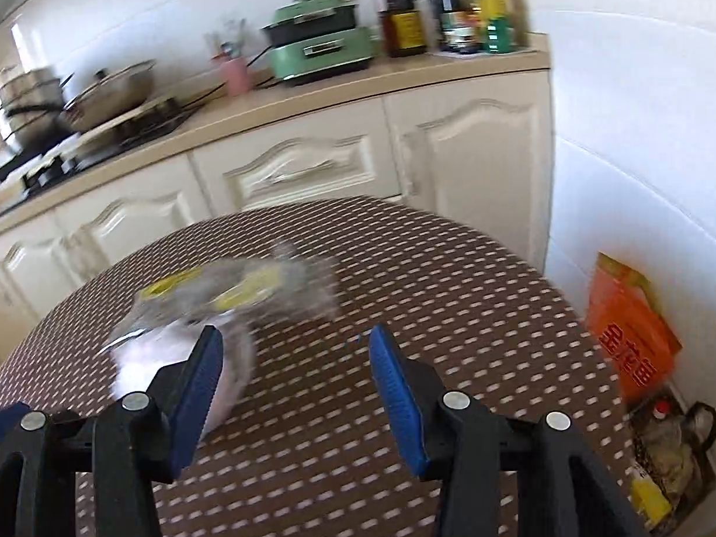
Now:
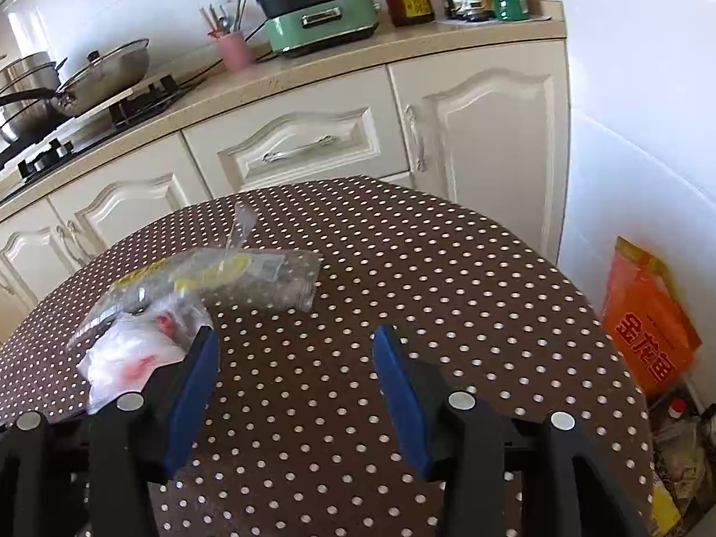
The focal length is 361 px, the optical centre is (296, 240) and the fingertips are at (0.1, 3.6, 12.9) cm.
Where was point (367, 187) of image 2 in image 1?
[370, 205]
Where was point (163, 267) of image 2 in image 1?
[190, 280]
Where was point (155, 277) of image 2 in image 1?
[184, 290]
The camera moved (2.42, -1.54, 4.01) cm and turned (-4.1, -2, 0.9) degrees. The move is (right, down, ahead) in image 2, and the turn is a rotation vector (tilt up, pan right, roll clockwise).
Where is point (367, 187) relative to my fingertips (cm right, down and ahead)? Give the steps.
Match in image 1: (370, 205)
Lens distortion: small
Without the rotation = (370, 205) rotated by (4.1, 2, -0.9) degrees = (383, 177)
Disparity in x = 383 - 367 = 16 px
Pixels from centre = 383 - 296 = 87 px
Depth = (focal length * move right - pixels from centre * move ahead) / disparity = (361 * 2.42 - 87 * 4.01) / 16 = (873.62 - 348.87) / 16 = 524.75 / 16 = 32.8 cm
Right of the camera ~ 6.6 cm
Down from the camera ~ -4.9 cm
Offset = (right, down, depth) - fingertips = (6.6, -4.9, 32.8) - (0.1, 3.6, 12.9) = (6.5, -8.5, 19.9) cm
If I closed now, would that point be between the fingertips? no
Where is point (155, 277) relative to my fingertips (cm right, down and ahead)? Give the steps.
Match in image 1: (184, 290)
Lens distortion: too large to triangulate
Depth ~ 25.4 cm
Right of the camera ~ -10.5 cm
Down from the camera ~ 2.8 cm
Offset = (right, down, depth) - fingertips = (-10.5, 2.8, 25.4) - (0.1, 3.6, 12.9) = (-10.6, -0.8, 12.5) cm
If I closed now, would that point be between the fingertips? no
